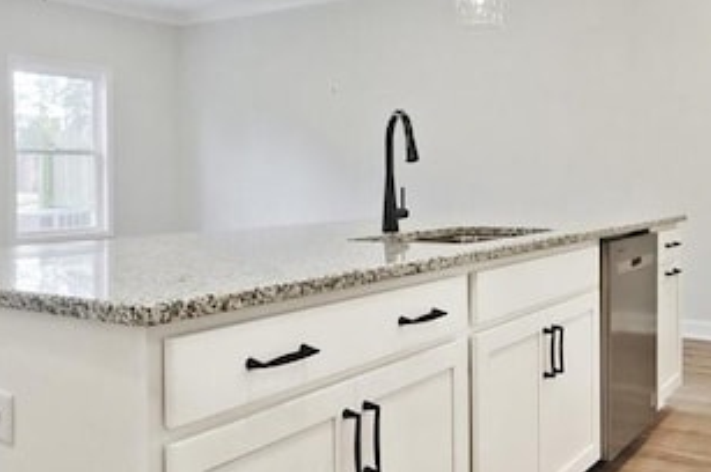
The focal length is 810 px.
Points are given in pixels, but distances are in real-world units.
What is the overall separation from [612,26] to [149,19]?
14.4 ft

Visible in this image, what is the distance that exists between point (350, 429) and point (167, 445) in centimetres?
44

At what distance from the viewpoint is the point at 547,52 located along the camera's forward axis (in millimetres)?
5598

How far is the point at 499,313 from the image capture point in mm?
2085

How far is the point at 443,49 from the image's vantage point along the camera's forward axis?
6.11 metres

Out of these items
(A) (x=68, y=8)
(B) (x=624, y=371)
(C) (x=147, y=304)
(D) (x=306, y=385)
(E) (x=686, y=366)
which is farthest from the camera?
(A) (x=68, y=8)

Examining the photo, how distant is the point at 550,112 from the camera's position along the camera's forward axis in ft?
18.5

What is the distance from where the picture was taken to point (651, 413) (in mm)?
3180

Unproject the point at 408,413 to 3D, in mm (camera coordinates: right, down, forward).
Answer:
(115, 373, 1738)

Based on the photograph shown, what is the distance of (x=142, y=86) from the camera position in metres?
7.70

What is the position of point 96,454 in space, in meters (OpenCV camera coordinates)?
(-0.39, 0.33, 1.26)

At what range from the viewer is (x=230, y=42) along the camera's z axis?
7.52 metres

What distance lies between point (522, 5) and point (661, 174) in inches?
61.3

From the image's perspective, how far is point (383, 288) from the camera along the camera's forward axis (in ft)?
5.43

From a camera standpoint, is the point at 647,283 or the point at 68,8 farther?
the point at 68,8

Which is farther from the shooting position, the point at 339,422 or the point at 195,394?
the point at 339,422

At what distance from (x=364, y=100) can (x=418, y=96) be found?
522 millimetres

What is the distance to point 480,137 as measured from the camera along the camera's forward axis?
5989mm

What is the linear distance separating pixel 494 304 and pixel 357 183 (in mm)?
4720

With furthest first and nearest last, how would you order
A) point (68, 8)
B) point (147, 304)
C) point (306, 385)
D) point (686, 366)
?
point (68, 8)
point (686, 366)
point (306, 385)
point (147, 304)

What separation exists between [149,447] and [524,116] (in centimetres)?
495

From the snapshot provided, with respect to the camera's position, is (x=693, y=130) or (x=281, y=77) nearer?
(x=693, y=130)

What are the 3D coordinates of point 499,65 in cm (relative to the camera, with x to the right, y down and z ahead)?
(106, -125, 585)
